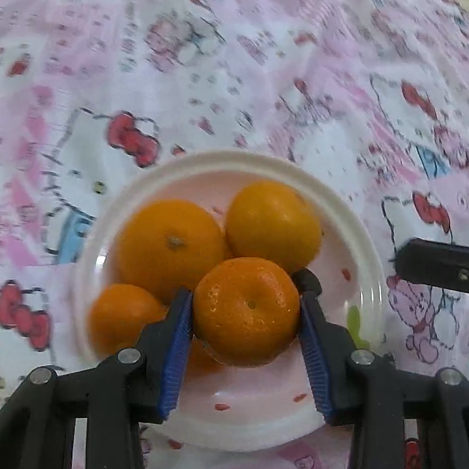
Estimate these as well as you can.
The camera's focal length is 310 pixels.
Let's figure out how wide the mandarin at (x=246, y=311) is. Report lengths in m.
0.038
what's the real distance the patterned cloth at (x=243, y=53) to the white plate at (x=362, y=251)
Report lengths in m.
0.229
